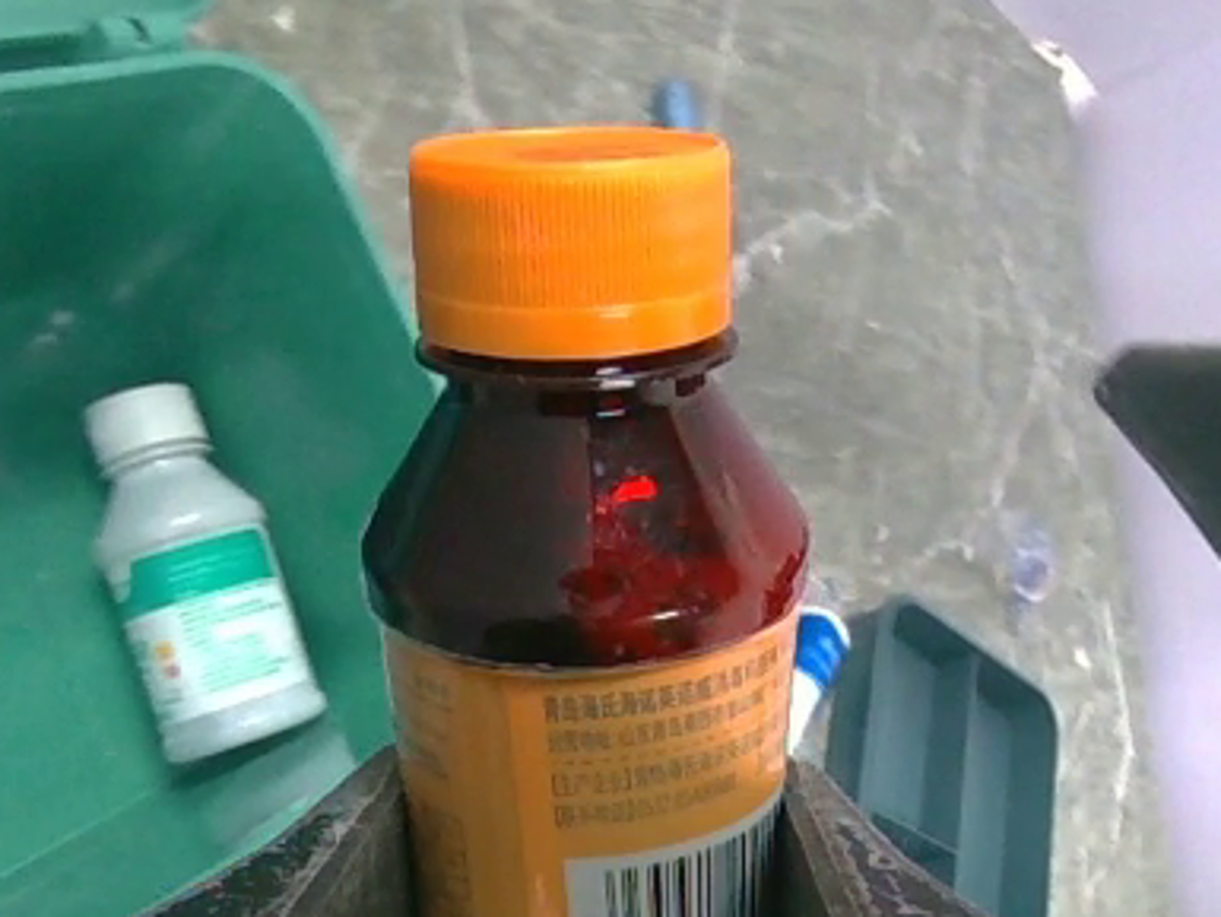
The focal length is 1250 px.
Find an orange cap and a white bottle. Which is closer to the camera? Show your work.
Orange cap: at (575, 239), depth ~ 9.7 cm
White bottle: at (188, 563), depth ~ 32.5 cm
Compare the depths: 9.7 < 32.5
Closer: orange cap
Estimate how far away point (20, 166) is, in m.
0.27
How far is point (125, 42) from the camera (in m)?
0.25
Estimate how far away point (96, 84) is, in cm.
25.0
